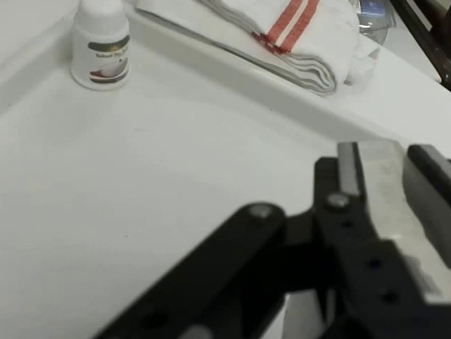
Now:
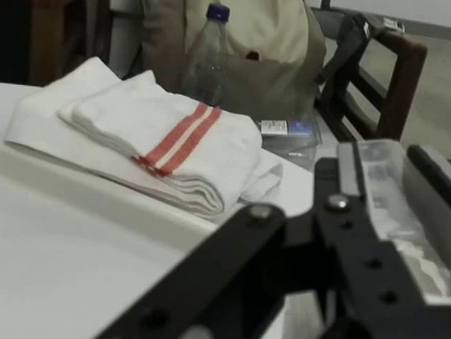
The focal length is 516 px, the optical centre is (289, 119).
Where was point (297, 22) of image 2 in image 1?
out of view
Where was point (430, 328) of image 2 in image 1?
on the gripper
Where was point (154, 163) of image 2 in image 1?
[274, 41]
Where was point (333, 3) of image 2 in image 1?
out of view
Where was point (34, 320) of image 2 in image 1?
[184, 170]
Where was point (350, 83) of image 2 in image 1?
out of view
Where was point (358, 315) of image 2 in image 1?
on the gripper
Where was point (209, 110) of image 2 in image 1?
out of view
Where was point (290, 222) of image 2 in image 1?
on the gripper
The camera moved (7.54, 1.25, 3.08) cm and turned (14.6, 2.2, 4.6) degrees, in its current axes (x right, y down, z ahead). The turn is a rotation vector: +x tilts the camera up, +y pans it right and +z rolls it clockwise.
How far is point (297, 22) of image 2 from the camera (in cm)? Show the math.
Match in image 1: out of view, so can't triangulate
Depth ≈ 83.5 cm
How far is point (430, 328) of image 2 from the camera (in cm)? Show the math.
Match in image 1: it moves with the camera, so can't triangulate
Depth ≈ 8.0 cm
